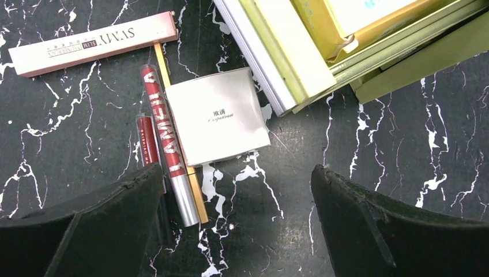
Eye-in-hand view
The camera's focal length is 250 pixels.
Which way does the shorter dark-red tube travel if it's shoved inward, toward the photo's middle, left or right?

right

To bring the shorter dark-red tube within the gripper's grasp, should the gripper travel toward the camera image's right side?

no

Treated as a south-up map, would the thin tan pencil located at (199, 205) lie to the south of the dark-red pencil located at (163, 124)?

no

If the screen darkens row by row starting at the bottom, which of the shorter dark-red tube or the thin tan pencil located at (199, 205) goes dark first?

the thin tan pencil

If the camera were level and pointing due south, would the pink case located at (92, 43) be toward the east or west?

east

